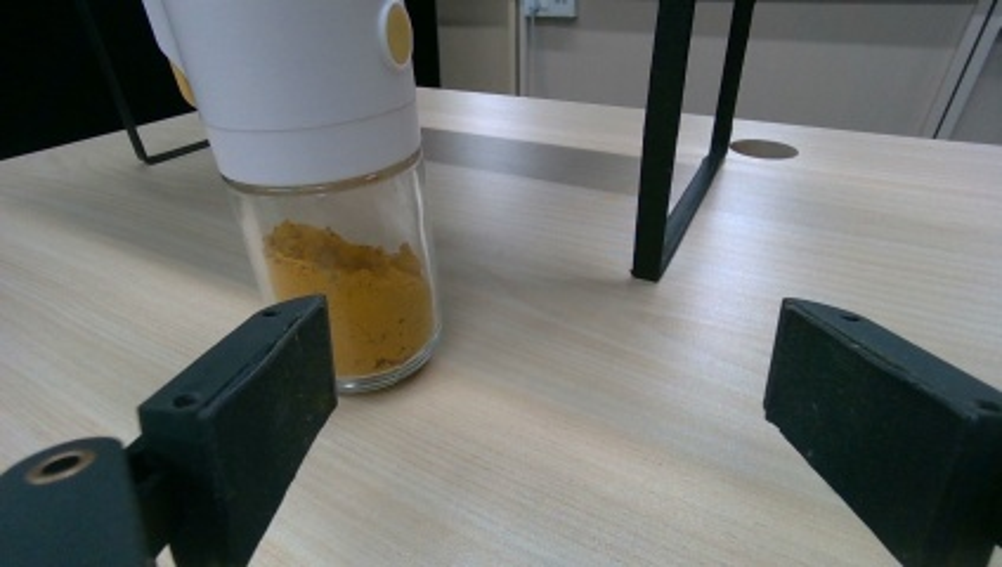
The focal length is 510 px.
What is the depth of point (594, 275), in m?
0.272
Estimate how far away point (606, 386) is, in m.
0.201
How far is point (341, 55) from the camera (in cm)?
14.3
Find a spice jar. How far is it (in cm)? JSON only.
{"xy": [324, 201], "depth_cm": 16.1}
